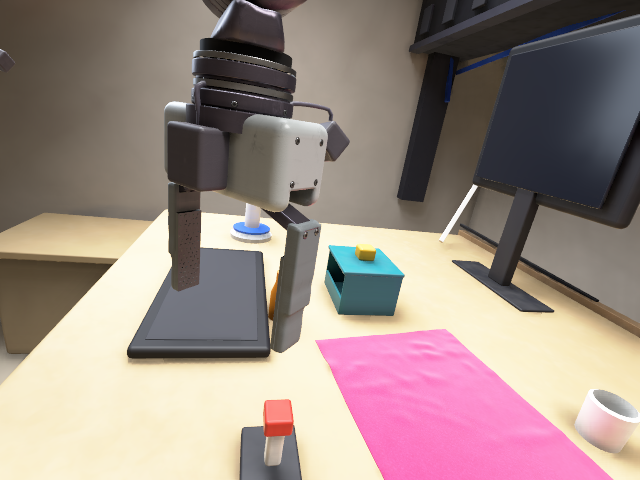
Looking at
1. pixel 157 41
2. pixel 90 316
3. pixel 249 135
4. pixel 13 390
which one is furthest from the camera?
pixel 157 41

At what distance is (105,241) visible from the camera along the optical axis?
142.2 cm

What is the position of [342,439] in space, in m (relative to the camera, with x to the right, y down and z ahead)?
(0.027, 0.237, 0.393)

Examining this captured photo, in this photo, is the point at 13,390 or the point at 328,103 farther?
the point at 328,103

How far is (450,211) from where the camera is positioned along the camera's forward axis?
2200mm

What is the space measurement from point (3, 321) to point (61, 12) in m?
1.356

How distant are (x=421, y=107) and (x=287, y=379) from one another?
1796mm

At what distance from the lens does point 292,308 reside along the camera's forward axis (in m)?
0.214

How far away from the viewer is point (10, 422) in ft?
1.159

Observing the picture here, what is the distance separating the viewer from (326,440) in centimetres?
38.9

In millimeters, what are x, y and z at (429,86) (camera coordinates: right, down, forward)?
(603, -846, 1826)

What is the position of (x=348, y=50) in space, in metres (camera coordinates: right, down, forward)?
(0.151, -1.002, 1.751)

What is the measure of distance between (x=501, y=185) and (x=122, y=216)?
5.996 feet

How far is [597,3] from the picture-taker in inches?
38.95

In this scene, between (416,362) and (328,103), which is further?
(328,103)

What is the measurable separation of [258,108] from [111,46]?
1856 mm

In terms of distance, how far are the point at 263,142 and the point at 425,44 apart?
5.906ft

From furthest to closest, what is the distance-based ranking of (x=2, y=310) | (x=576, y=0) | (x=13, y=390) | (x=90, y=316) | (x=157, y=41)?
(x=157, y=41), (x=2, y=310), (x=576, y=0), (x=90, y=316), (x=13, y=390)

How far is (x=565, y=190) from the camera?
737 mm

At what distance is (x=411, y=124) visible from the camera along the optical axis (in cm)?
195.0

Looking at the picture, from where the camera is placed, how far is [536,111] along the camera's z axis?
82.8 cm

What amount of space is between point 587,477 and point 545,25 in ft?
4.693

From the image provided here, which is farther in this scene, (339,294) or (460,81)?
(460,81)
